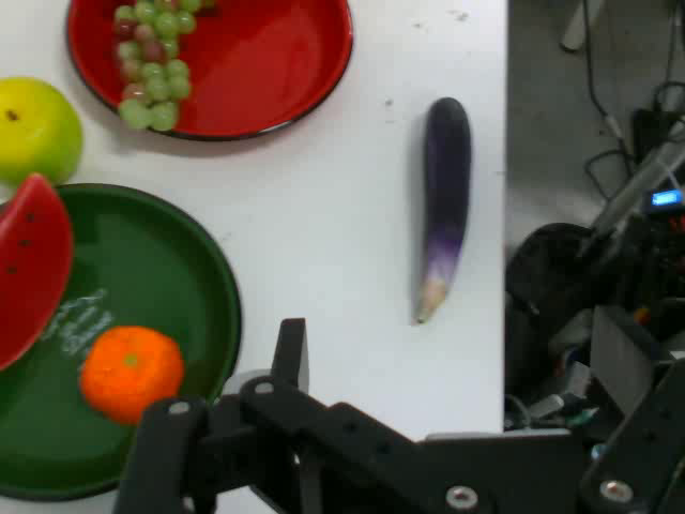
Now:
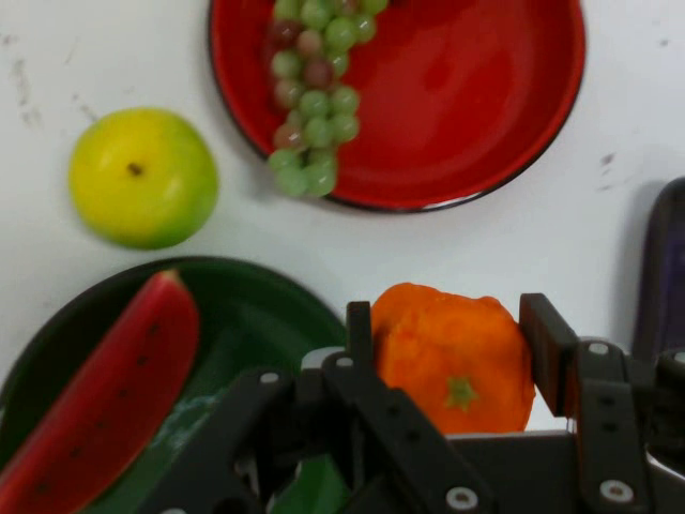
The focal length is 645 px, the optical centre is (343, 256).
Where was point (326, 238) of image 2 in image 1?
[178, 175]
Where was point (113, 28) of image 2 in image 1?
out of view
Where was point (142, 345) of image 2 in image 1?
[24, 230]
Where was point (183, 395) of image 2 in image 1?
[66, 298]
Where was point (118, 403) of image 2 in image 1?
[6, 279]
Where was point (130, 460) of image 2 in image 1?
[21, 344]
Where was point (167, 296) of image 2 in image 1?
[41, 190]
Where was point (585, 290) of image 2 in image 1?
[381, 190]
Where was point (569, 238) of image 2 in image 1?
[365, 156]
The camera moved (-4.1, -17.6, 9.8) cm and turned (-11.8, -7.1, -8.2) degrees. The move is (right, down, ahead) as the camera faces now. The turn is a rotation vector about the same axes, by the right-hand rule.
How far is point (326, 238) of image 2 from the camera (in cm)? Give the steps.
Same point in image 1: (178, 175)
Lens distortion: small
Corrected for the turn = (178, 175) rotated by (11.8, 7.1, 8.2) degrees = (278, 20)
Shift in y = 20 - 238 = -218 px
Pixels from centre = 20 - 256 = -236 px
Depth = (focal length · move down - pixels from centre · move ahead) / shift = (645 · (-17.6) - (-236) · 9.8) / (-218) = (-11352 - (-2312.8)) / (-218) = -9039.2 / (-218) = 41.5 cm
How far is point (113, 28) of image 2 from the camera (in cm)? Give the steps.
Same point in image 1: out of view, so can't triangulate
Depth ≈ 44.9 cm
